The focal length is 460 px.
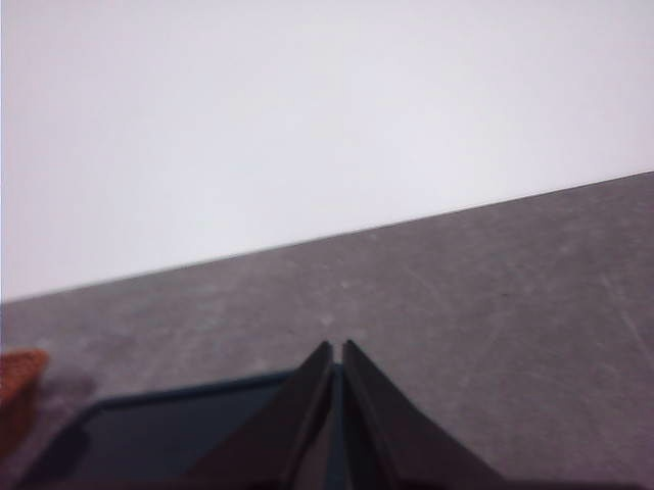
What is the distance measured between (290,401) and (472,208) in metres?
0.696

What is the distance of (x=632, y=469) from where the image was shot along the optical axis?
0.863 feet

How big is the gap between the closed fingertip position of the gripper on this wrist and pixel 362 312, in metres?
0.385

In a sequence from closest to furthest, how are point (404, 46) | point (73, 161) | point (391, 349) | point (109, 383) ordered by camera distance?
point (391, 349) < point (109, 383) < point (404, 46) < point (73, 161)

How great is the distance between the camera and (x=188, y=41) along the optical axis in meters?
0.659

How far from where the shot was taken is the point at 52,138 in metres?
0.726

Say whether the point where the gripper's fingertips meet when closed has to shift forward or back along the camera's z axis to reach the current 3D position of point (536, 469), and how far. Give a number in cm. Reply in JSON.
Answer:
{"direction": "forward", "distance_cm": 15.6}

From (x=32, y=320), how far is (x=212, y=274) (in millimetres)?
290

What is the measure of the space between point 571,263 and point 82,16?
28.43 inches

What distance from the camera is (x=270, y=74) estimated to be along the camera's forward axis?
26.35 inches

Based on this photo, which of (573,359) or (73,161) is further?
(73,161)

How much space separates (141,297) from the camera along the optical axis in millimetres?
706

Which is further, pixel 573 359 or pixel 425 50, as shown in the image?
pixel 425 50

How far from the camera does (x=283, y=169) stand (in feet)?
2.373

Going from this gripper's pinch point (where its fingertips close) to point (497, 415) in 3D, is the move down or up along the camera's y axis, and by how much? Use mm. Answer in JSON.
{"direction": "down", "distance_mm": 91}

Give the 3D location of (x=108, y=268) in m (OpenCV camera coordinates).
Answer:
(-0.397, 0.045, 0.812)

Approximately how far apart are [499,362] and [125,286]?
0.631m

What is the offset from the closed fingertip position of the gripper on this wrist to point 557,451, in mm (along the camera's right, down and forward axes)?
(137, 99, 163)

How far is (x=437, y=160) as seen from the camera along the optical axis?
0.705 m

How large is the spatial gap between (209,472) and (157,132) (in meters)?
0.724

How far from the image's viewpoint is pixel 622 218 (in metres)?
0.576

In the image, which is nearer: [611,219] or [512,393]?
[512,393]

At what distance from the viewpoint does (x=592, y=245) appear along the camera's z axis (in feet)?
1.737

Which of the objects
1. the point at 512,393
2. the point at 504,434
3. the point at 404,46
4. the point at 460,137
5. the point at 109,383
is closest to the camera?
the point at 504,434

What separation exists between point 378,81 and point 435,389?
0.461 m

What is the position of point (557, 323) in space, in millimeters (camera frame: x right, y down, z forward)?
(196, 70, 409)

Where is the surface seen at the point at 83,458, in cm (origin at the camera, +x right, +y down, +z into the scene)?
(-20.7, 17.7, 37.9)
